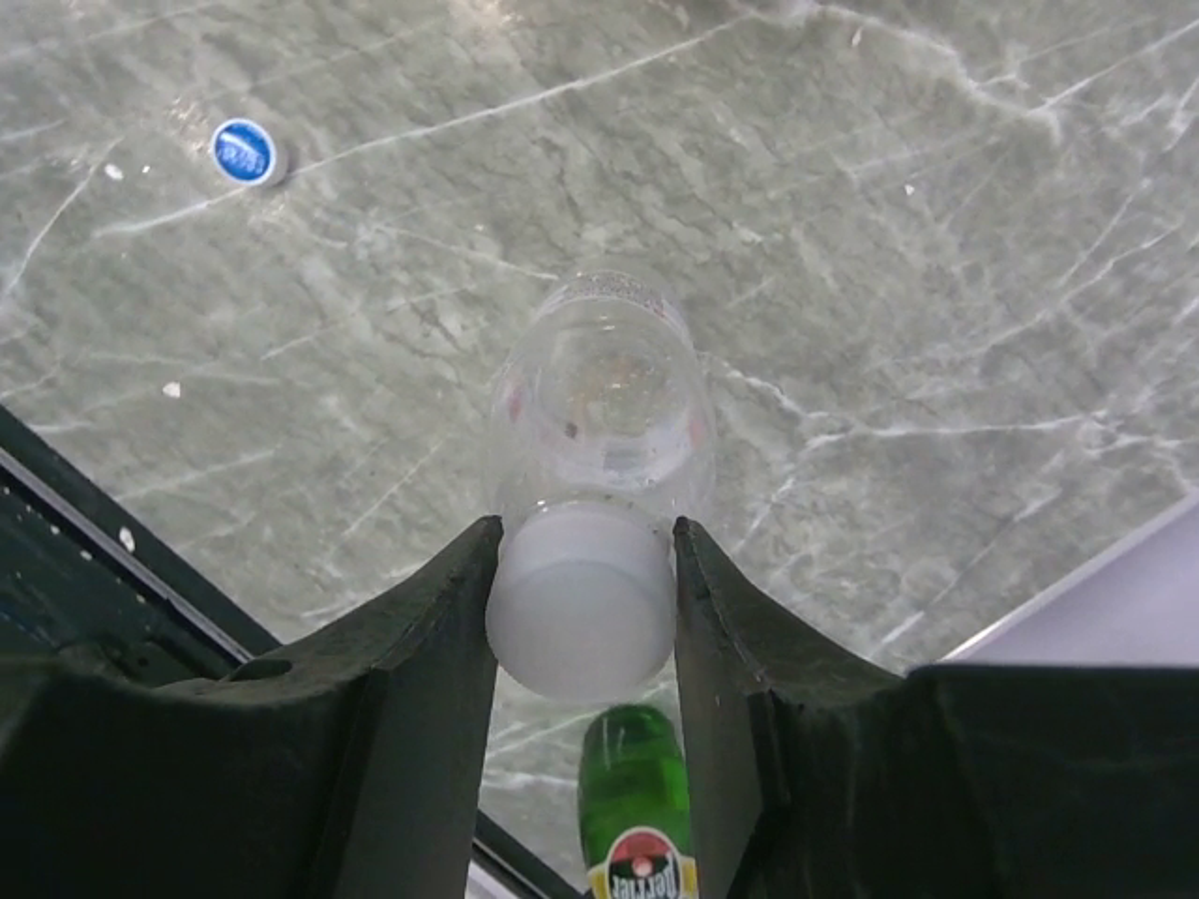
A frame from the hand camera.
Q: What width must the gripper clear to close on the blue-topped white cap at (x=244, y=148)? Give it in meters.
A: 0.035 m.
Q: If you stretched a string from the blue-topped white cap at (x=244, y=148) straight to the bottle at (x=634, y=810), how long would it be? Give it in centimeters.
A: 38.4 cm.
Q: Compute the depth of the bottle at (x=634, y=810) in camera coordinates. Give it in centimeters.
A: 38.8 cm.
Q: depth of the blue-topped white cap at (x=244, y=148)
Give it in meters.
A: 0.345 m.
